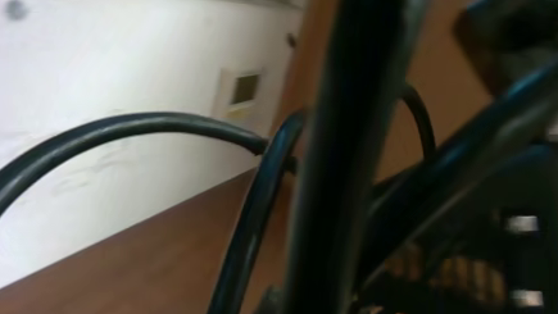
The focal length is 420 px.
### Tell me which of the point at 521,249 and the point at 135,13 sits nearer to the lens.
the point at 521,249

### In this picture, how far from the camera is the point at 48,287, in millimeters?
536 millimeters

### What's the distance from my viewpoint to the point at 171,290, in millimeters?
586 millimeters

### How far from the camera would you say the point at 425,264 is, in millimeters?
129 millimeters

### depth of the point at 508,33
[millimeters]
154 millimeters

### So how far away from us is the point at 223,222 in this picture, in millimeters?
765 millimeters

